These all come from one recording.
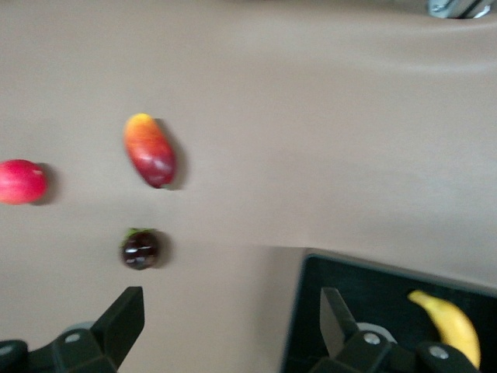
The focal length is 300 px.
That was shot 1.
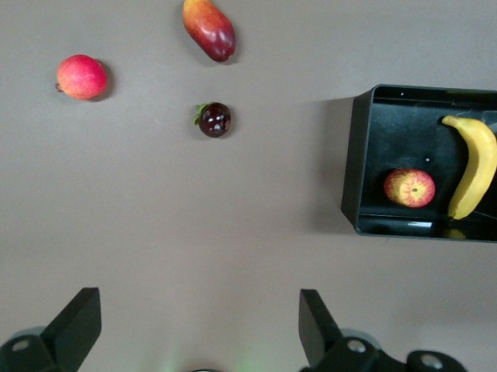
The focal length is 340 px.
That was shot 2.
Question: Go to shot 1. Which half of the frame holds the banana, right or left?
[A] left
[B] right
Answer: B

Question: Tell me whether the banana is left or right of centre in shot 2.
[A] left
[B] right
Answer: B

